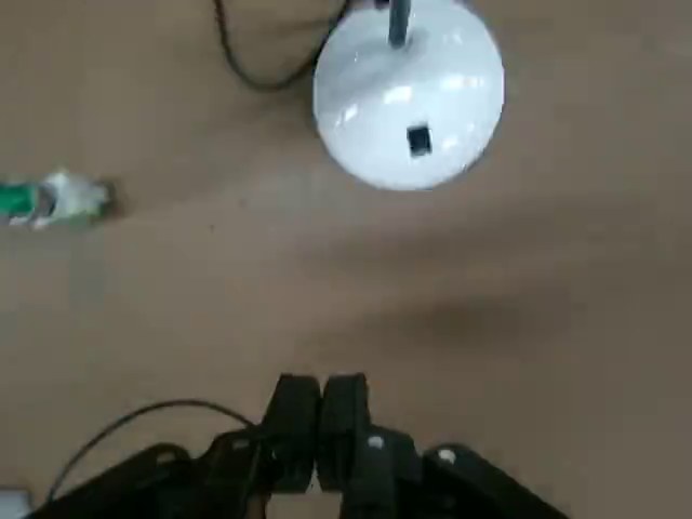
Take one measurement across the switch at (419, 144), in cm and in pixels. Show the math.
Actual size ≈ 2.0 cm
Endpoints: (416, 126), (422, 155)
Apparent size = sqrt((422 - 416)^2 + (155 - 126)^2) = 30 px
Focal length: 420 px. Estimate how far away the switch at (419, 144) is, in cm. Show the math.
Distance from the camera = focal length * actual size / apparent size = 420 * 2.0 / 30 = 28.0 cm
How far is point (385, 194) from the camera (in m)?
0.327
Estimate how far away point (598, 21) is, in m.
0.291
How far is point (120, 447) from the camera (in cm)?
39.1
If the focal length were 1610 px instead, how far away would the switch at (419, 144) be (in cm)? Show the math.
Distance from the camera = focal length * actual size / apparent size = 1610 * 2.0 / 30 = 107.3 cm
